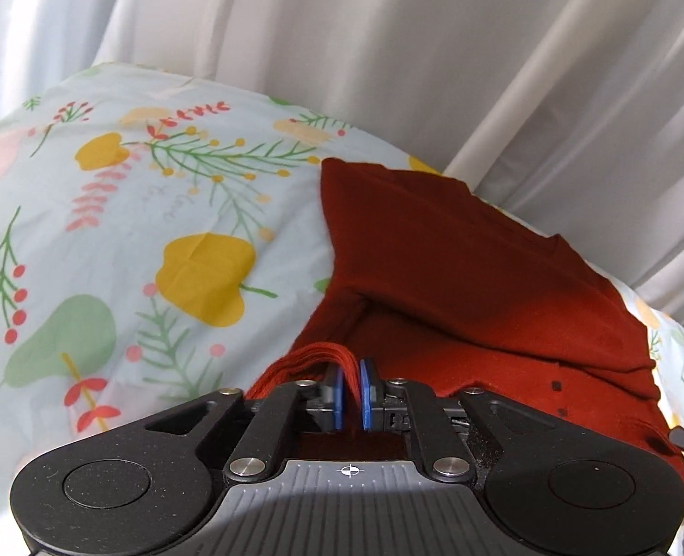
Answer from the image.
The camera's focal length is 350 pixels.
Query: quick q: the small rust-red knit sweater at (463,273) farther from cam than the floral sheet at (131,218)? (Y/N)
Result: Y
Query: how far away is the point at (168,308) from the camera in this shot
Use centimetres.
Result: 19.5
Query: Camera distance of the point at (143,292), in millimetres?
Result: 195
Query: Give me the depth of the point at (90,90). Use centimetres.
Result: 31.8
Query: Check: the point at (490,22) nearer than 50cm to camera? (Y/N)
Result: Y
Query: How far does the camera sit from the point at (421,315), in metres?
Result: 0.241
